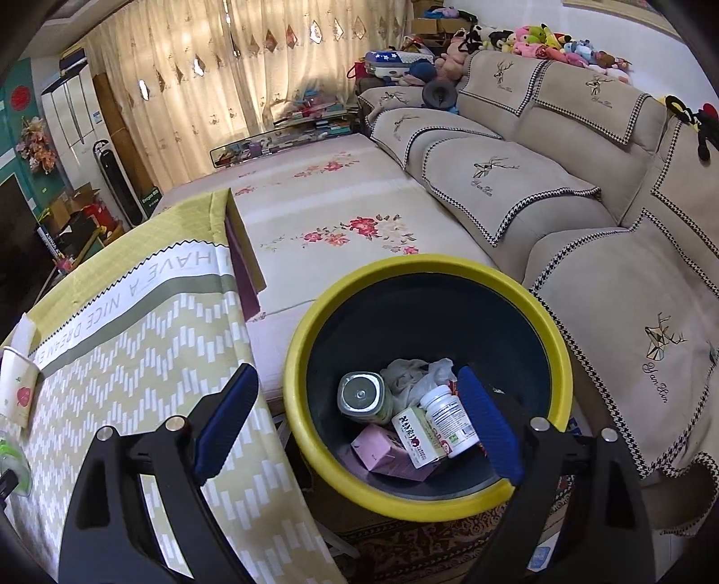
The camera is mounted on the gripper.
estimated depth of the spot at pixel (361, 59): 183.9 cm.
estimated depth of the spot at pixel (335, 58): 182.4 cm.
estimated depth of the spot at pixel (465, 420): 26.2 cm.
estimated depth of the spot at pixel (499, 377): 26.3 cm.
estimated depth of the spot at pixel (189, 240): 23.8 cm.
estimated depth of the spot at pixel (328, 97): 208.8 cm.
